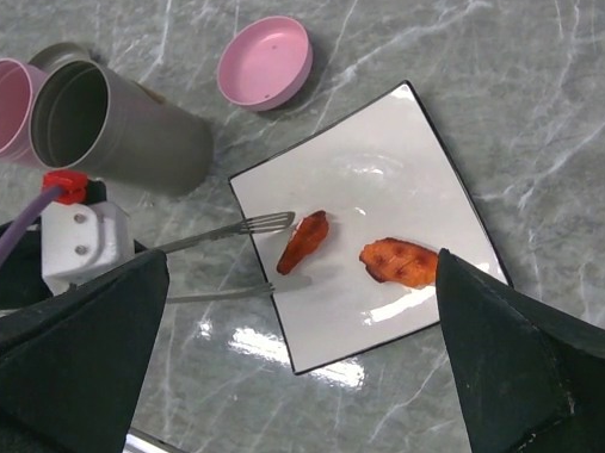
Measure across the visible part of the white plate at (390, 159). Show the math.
True size ~ 21.2 cm
Edge pixels: (267, 279), (462, 181)
Size in pixels = sqrt((462 - 267)**2 + (279 - 181)**2) = 218 px
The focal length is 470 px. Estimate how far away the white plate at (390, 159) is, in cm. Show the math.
Distance from the camera = focal length * true size / size in pixels = 470 * 21.2 / 218 = 45.7 cm
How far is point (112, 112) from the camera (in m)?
0.408
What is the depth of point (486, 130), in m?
0.433
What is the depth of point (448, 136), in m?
0.446
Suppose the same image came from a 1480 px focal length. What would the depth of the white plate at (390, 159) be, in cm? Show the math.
Distance from the camera = focal length * true size / size in pixels = 1480 * 21.2 / 218 = 143.9 cm
